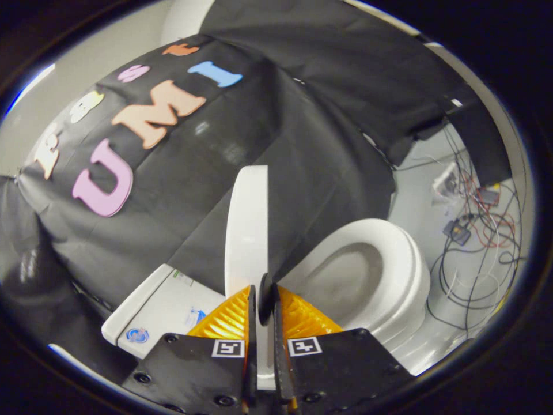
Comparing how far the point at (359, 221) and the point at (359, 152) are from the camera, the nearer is the point at (359, 221).
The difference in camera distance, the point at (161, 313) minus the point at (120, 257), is -258 millimetres.
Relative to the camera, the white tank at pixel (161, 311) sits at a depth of 276 millimetres.
